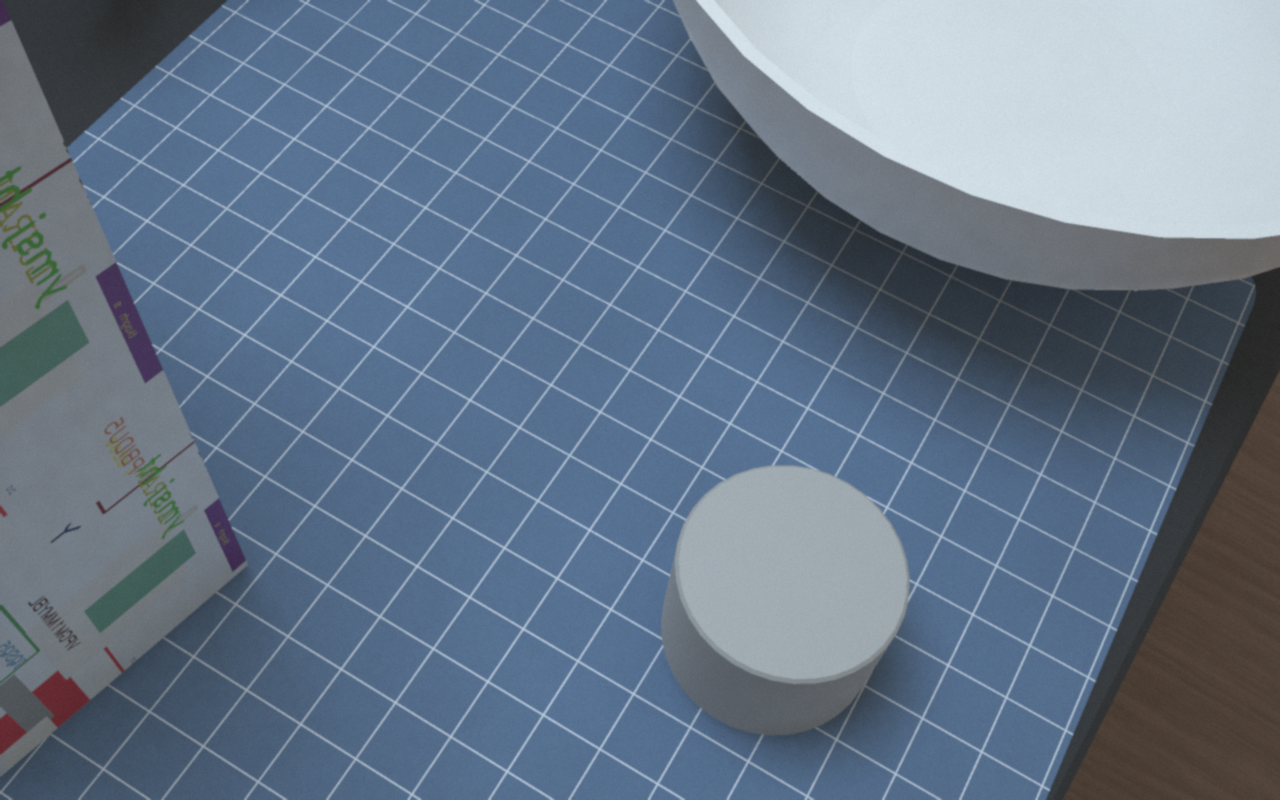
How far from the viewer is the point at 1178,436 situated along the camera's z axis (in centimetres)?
29.6

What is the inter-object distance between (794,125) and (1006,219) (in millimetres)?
43

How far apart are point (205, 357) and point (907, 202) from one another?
0.485 ft

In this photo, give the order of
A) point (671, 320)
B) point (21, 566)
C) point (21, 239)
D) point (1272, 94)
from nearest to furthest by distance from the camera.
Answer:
point (21, 239), point (21, 566), point (671, 320), point (1272, 94)

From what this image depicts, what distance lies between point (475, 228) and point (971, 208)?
0.118 metres

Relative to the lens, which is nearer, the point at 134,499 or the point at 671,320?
the point at 134,499

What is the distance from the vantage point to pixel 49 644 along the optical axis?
226 mm

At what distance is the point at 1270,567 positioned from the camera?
105.0 cm

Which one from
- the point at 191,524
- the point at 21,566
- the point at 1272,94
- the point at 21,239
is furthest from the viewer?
the point at 1272,94

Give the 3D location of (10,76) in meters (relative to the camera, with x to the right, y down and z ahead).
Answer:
(-0.068, -0.035, 0.148)

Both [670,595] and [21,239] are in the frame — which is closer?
[21,239]

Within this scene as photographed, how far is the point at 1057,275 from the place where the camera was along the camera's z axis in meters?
0.261

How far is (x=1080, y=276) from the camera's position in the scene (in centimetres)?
25.9

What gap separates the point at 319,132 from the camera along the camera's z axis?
1.055 feet

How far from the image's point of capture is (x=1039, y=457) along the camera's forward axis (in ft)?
0.953

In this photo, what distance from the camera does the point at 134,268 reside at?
299mm

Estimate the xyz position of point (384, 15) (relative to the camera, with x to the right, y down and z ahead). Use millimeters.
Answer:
(-64, -96, 342)

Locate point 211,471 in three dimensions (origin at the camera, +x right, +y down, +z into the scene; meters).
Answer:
(-0.086, 0.014, 0.275)

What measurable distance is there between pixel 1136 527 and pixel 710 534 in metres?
0.099

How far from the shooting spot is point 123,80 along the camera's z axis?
32.6 cm

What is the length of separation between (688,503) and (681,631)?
41 mm

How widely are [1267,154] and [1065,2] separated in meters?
0.069
